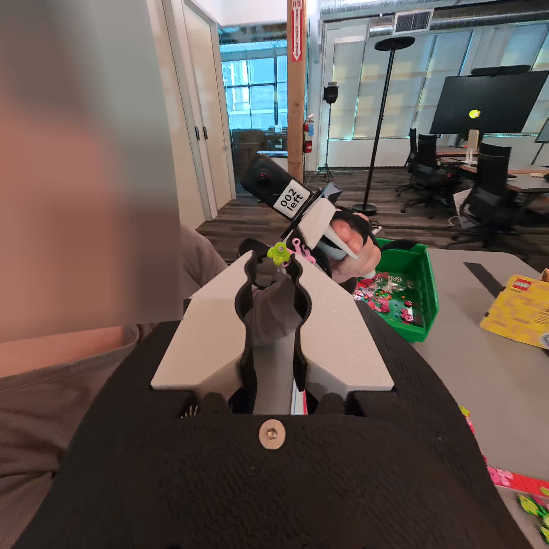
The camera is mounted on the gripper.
Q: What depth does the camera see pixel (330,360) at in m?
A: 0.07
Q: Say the depth of pixel (483,198). Answer in m.
A: 2.15
Q: Who's closer to the camera, pixel (215,145) or pixel (459,378)?
A: pixel (459,378)
Q: I need to know if pixel (214,85) is closer than 7 meters to the camera. (Y/N)
A: Y
Q: Say how far pixel (459,378) is from pixel (214,85). Answer in m.
A: 4.44
